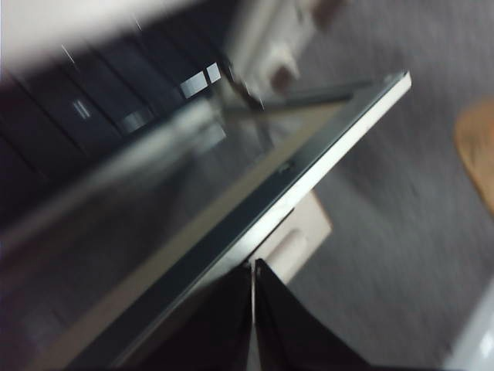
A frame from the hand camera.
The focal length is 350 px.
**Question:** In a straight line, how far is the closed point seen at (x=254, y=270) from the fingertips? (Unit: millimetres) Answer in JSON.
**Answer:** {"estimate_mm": 25}

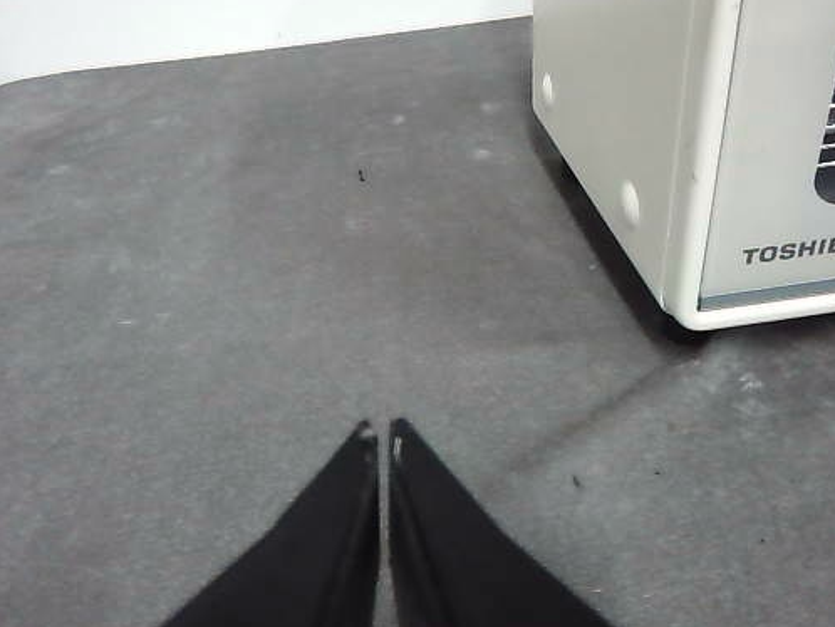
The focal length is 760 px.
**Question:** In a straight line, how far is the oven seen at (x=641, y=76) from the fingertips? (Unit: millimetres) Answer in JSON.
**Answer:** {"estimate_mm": 189}

